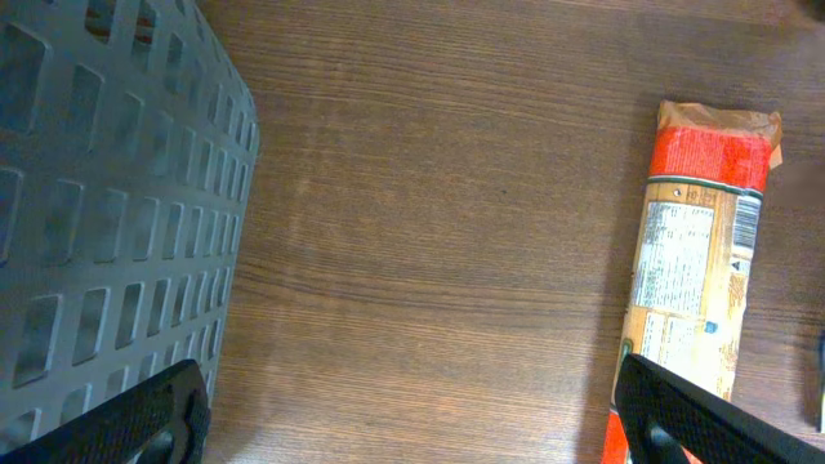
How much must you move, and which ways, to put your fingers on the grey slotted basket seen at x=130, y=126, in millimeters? left: 121 / up: 35 / forward: 108
